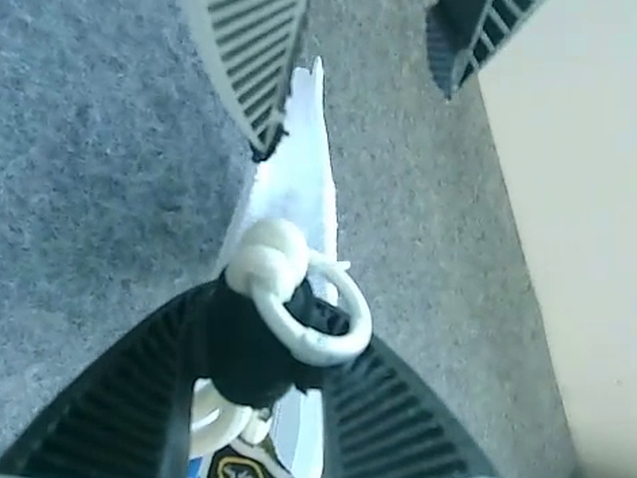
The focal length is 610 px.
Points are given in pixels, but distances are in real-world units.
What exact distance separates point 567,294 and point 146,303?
1.366 feet

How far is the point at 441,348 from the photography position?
459 millimetres

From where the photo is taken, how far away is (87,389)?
0.095 m

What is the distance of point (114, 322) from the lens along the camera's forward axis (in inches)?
11.06

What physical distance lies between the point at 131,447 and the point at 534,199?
0.533 metres

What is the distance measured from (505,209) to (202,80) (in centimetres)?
33.6

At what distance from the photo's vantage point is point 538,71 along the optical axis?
53.1 centimetres

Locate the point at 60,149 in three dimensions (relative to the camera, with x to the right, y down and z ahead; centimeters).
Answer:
(-11.8, -4.1, 27.5)

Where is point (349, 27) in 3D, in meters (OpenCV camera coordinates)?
(0.023, -0.156, 0.444)

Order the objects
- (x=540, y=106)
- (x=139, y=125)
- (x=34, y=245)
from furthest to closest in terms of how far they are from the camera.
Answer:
1. (x=540, y=106)
2. (x=139, y=125)
3. (x=34, y=245)

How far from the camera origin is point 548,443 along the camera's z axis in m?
0.552

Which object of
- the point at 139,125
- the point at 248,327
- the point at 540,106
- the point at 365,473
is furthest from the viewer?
the point at 540,106

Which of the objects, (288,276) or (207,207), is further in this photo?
(207,207)

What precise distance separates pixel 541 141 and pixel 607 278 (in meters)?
0.132

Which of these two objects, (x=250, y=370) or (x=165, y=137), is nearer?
(x=250, y=370)

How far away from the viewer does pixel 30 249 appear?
0.259 metres

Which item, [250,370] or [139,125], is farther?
[139,125]

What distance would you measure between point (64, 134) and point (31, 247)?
55mm

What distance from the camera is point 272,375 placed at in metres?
0.110

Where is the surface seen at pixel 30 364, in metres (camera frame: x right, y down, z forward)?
(-0.119, 0.052, 0.253)

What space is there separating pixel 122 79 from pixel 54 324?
0.125 m

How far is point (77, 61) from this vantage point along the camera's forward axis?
28.7 centimetres

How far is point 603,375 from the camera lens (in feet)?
1.871
